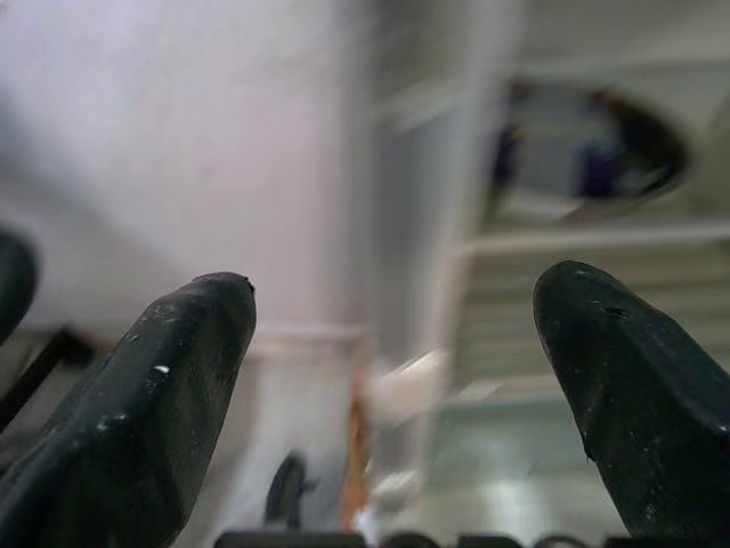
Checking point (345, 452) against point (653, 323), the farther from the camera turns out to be point (345, 452).
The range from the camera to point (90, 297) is 86.5 cm.
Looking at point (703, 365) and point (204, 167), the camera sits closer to point (703, 365).
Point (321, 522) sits 77.0 cm from the camera.
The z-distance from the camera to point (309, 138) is 59.2 cm.
